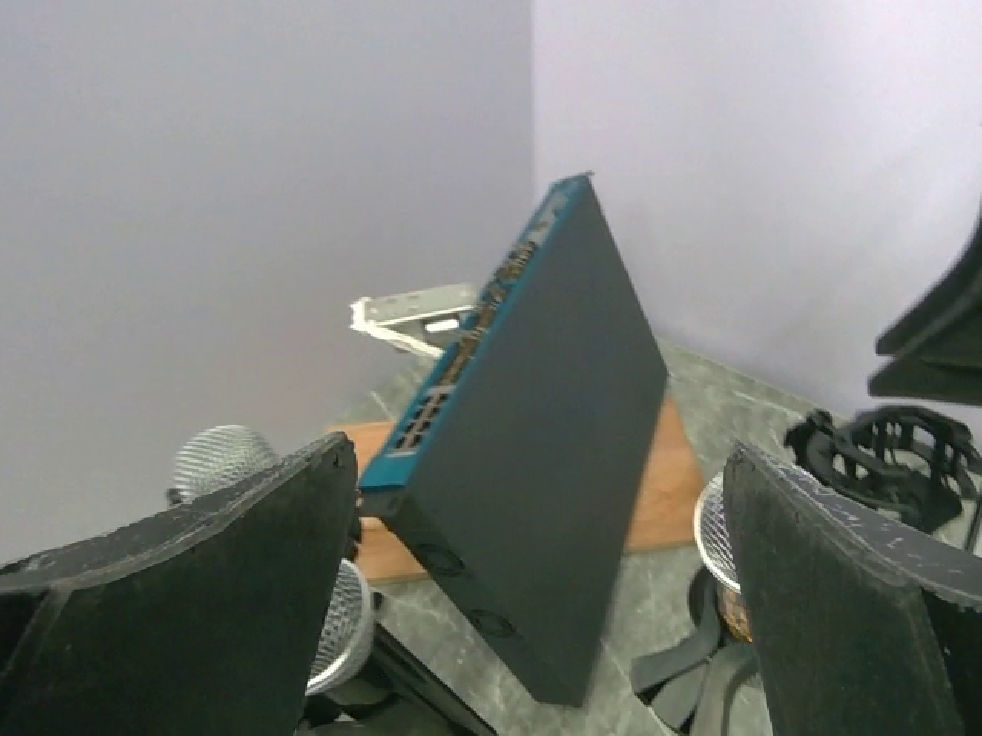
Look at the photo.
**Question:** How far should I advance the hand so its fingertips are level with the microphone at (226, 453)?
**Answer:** 7.9 centimeters

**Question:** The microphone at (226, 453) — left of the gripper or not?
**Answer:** yes

